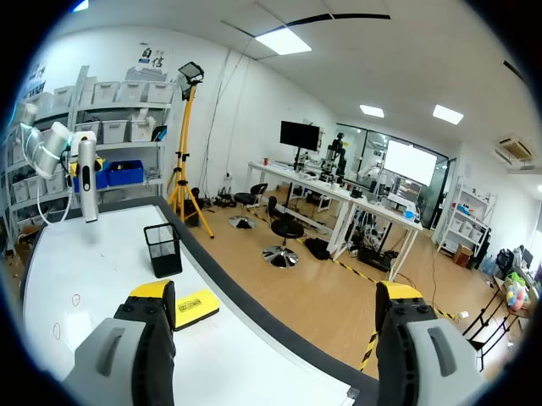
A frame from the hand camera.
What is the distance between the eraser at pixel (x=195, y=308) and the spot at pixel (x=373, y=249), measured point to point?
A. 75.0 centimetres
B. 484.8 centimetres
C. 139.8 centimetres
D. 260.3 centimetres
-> D. 260.3 centimetres
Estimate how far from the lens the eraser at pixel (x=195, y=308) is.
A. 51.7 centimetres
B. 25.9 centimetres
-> B. 25.9 centimetres
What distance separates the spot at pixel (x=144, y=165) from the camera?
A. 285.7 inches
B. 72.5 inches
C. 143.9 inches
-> B. 72.5 inches
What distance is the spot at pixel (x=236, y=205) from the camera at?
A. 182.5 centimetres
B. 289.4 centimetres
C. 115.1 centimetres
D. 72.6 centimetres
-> B. 289.4 centimetres
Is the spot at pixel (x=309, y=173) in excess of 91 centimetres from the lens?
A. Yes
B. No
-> A. Yes
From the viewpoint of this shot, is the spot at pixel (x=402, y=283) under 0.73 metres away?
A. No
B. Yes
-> A. No
